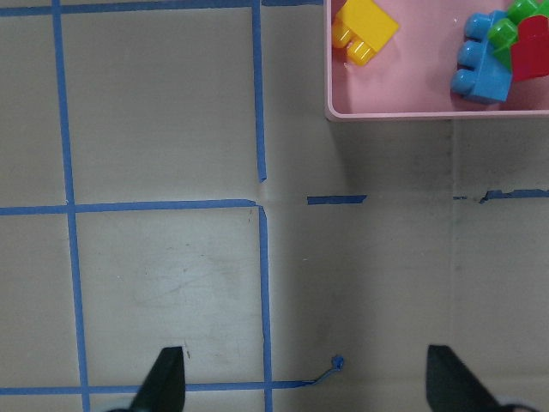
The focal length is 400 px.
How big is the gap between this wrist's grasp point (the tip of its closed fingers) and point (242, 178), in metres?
0.35

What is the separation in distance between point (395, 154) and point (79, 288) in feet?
1.42

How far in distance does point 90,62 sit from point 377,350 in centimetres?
50.6

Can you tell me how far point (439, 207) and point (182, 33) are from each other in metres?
0.38

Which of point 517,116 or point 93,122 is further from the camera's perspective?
point 93,122

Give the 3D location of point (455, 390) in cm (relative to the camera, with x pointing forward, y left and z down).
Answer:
(12.1, -5.5, 5.6)

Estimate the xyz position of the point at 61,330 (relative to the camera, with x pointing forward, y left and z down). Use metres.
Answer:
(0.511, 0.277, 0.157)

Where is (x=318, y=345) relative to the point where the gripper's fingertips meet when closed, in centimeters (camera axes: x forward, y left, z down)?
(35.2, -4.2, 12.0)

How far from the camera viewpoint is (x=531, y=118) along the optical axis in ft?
1.60

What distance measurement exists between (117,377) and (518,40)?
61.4cm

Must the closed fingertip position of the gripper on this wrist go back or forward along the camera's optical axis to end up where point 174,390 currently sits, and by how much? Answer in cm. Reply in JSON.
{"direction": "back", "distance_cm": 2.9}

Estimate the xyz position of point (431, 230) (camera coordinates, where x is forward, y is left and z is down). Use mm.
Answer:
(497, -193, 28)

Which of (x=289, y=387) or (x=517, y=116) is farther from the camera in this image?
(x=289, y=387)

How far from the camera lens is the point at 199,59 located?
0.48 metres

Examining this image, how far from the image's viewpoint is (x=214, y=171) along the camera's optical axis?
49.2 cm

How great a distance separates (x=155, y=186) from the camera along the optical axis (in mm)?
494

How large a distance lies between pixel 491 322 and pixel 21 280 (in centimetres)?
60.3

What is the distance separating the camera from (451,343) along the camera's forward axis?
1.675ft

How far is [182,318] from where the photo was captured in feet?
1.67

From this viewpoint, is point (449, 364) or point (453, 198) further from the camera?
point (453, 198)

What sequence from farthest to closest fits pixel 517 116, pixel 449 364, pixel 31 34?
pixel 31 34 > pixel 517 116 > pixel 449 364

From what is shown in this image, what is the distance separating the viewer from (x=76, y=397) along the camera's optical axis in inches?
20.44

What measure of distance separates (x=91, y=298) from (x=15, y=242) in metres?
0.12

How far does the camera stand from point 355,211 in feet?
1.63

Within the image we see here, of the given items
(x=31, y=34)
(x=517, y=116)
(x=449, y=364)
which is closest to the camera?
(x=449, y=364)

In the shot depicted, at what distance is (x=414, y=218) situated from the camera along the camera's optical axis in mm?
496

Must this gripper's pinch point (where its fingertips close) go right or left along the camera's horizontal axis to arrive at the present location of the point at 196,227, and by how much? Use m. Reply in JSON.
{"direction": "left", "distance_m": 0.112}
